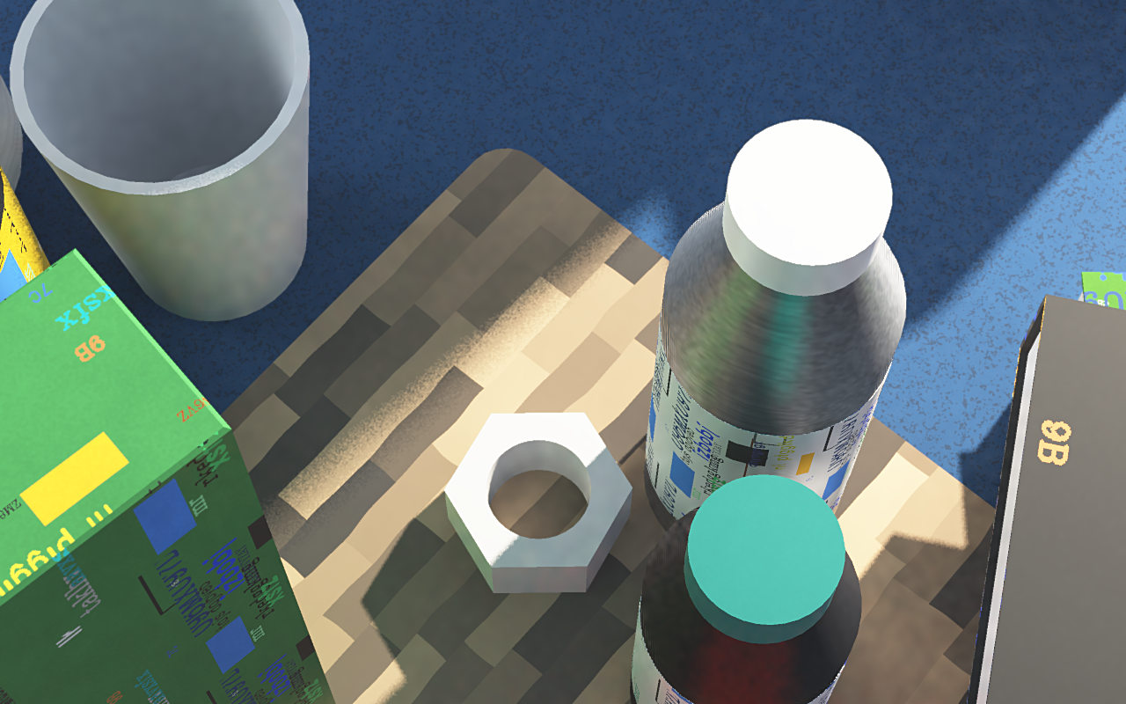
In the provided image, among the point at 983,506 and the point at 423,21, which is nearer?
the point at 983,506

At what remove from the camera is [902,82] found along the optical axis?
56.4 centimetres

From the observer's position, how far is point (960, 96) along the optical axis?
1.846ft

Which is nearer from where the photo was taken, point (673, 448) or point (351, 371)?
point (673, 448)

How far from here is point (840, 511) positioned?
0.515 metres

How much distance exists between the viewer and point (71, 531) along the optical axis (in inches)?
12.59

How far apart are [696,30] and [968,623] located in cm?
17.7

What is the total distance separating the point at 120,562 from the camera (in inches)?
13.22

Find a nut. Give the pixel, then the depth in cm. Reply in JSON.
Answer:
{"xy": [527, 451], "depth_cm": 50.7}

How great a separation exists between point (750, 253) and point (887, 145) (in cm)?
18.4

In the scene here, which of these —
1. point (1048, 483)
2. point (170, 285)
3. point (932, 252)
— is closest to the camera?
point (1048, 483)

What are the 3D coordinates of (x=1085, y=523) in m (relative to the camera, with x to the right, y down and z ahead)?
(0.111, 0.036, 0.447)

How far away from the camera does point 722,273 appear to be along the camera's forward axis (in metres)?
0.402

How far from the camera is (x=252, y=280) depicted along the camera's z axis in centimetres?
51.6

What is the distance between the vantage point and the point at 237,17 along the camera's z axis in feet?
1.616

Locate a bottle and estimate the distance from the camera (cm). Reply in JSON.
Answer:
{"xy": [747, 601], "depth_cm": 39.6}

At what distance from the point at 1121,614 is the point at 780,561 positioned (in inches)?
3.40

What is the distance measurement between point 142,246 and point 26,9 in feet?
0.397

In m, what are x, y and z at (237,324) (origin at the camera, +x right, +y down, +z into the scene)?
(-0.083, -0.007, 0.535)
